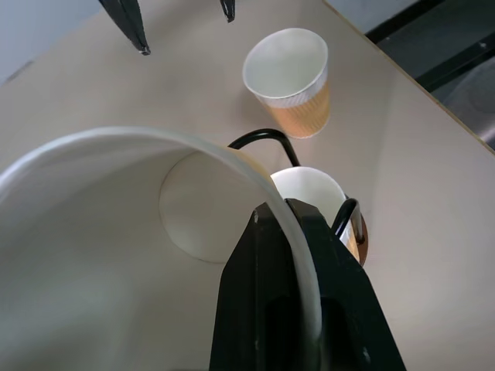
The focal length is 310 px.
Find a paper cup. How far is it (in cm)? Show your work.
Position in the image: (286, 67)
Opposite edges: (245, 85), (327, 82)
Size in pixels = sqrt((327 - 245)^2 + (85 - 82)^2) = 82 px
True size ≈ 6.9 cm
Distance = focal length * true size / size in pixels = 310 * 6.9 / 82 = 26.1 cm
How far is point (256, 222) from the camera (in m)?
0.070
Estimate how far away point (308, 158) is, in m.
0.307
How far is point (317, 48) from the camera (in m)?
0.256
